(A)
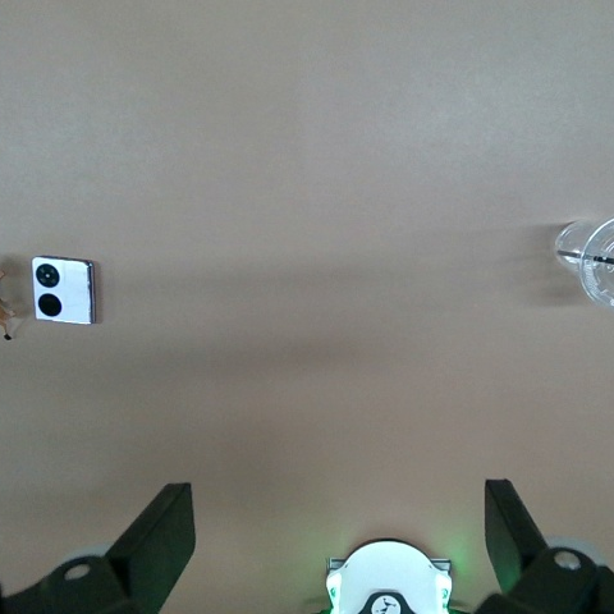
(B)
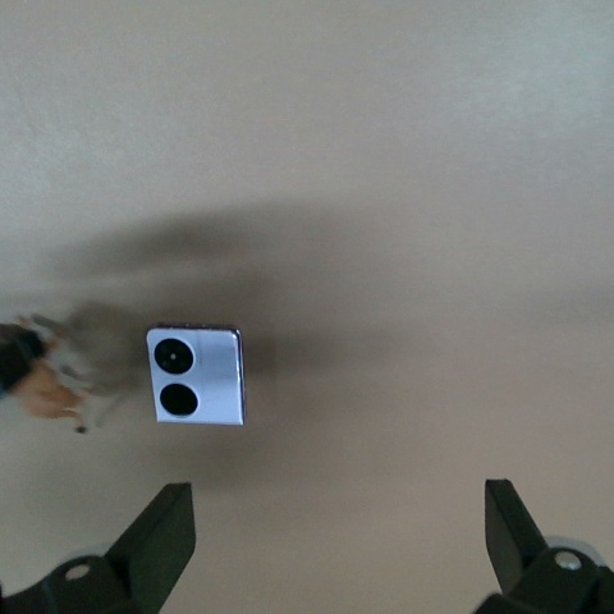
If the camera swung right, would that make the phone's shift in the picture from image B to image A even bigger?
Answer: Yes.
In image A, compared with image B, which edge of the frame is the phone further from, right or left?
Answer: Right.
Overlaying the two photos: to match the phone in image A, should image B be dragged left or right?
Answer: Left.
